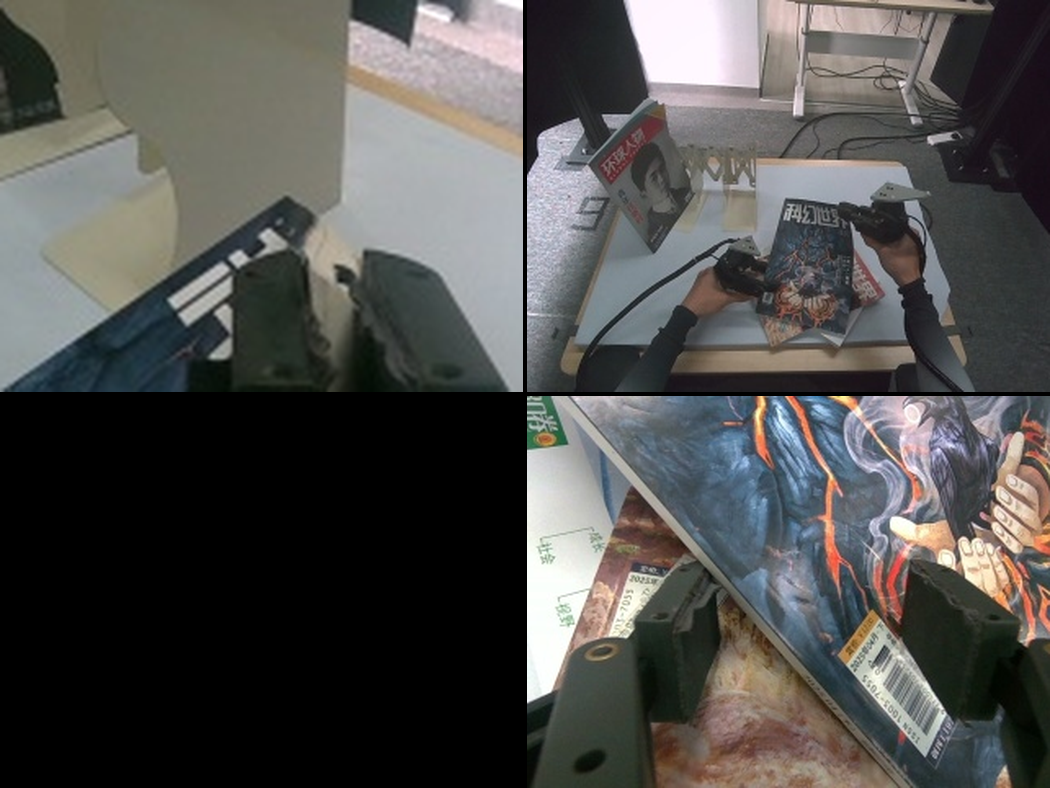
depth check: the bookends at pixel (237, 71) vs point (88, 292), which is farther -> point (88, 292)
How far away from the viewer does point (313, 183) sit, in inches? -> 15.6 inches
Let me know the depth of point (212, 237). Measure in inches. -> 14.1 inches
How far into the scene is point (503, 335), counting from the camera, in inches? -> 13.6 inches
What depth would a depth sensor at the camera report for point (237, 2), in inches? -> 12.1 inches
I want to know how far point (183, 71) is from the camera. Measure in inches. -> 12.0 inches
